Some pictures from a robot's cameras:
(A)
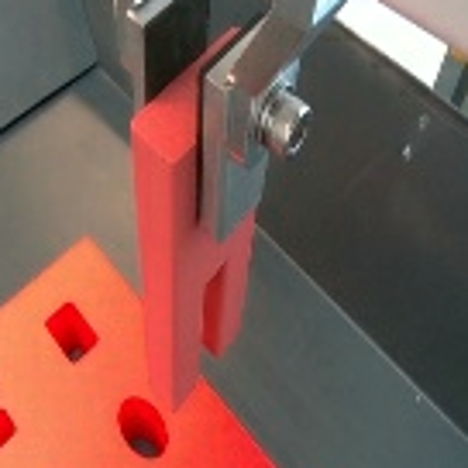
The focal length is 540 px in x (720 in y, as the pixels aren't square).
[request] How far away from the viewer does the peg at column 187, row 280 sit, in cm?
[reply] Approx. 16.1 cm.
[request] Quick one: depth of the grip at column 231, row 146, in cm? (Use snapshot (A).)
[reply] Approx. 12.4 cm.
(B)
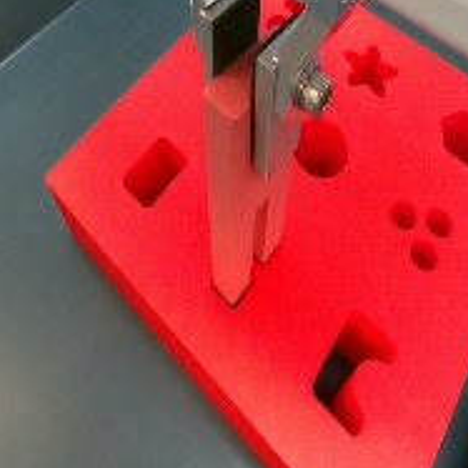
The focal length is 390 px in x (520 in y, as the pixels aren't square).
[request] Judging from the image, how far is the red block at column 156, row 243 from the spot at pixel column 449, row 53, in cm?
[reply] Approx. 30.1 cm.
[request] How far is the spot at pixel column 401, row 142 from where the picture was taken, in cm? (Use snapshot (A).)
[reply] Approx. 36.8 cm.
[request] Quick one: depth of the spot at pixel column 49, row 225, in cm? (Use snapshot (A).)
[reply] Approx. 46.9 cm.
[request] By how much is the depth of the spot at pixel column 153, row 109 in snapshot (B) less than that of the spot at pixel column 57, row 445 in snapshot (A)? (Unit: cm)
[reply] 7.7 cm.
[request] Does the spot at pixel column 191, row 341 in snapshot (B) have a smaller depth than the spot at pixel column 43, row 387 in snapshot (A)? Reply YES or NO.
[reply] YES.
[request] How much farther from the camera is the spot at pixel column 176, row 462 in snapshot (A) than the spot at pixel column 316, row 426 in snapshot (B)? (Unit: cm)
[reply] 14.9 cm.
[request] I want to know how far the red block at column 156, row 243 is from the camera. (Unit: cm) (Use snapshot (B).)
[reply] Approx. 21.1 cm.
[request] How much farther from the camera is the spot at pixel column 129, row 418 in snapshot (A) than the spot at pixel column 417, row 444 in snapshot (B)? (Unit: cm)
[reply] 17.7 cm.
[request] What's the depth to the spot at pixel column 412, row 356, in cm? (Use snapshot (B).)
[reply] Approx. 19.3 cm.
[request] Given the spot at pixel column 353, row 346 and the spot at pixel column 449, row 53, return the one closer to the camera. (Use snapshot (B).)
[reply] The spot at pixel column 353, row 346.
